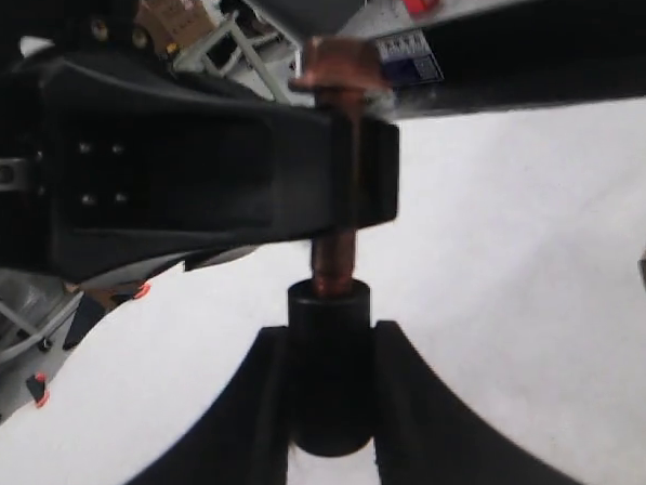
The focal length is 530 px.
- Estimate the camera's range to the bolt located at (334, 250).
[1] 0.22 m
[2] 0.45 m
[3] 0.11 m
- [3] 0.11 m
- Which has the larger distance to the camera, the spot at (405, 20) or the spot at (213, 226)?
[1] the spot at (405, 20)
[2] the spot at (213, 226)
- [1] the spot at (405, 20)
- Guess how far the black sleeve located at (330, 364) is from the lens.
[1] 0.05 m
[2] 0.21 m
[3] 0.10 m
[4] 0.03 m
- [3] 0.10 m
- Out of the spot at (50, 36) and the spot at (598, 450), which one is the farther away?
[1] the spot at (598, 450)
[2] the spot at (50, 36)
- [1] the spot at (598, 450)
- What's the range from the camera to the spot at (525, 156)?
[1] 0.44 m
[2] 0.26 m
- [1] 0.44 m
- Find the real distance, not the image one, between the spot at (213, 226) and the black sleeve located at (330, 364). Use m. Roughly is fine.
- 0.04 m.
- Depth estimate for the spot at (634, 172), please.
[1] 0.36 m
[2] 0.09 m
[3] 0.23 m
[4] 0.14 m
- [1] 0.36 m
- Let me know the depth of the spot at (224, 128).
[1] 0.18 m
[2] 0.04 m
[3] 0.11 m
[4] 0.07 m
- [3] 0.11 m
